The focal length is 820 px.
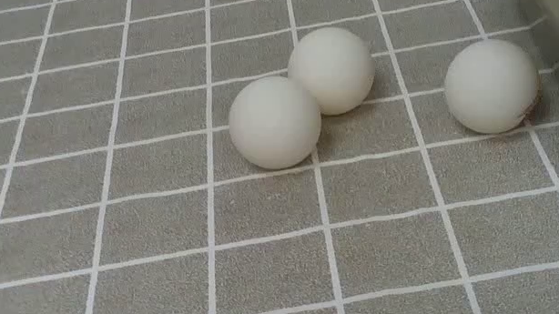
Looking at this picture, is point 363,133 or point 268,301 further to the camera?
point 363,133

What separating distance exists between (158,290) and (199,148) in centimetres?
8.6

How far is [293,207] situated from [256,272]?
0.04 metres

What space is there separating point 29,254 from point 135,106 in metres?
0.10

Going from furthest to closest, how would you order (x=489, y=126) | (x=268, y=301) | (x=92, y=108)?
(x=92, y=108) > (x=489, y=126) > (x=268, y=301)

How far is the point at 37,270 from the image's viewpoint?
341mm

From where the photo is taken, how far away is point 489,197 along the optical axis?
33.8 centimetres

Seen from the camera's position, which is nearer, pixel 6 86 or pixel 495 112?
pixel 495 112

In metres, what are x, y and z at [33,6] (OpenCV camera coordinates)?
(-0.151, -0.092, 0.518)

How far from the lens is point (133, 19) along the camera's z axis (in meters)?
0.49

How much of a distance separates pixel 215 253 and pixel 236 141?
55 mm

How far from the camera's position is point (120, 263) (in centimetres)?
33.8

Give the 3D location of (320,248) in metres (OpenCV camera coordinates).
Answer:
(0.017, 0.037, 0.329)

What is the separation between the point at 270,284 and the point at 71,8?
267mm

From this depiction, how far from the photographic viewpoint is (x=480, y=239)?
0.32 meters

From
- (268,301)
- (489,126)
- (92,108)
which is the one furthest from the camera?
(92,108)

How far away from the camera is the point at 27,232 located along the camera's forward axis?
360 millimetres

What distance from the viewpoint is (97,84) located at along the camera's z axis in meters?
0.44

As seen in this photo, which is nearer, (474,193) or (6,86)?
(474,193)

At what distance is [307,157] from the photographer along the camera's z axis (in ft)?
1.23

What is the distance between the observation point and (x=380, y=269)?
0.32m

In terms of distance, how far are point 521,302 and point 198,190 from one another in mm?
148

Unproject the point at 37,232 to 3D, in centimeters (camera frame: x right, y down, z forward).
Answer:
(-10.4, 3.3, 35.9)
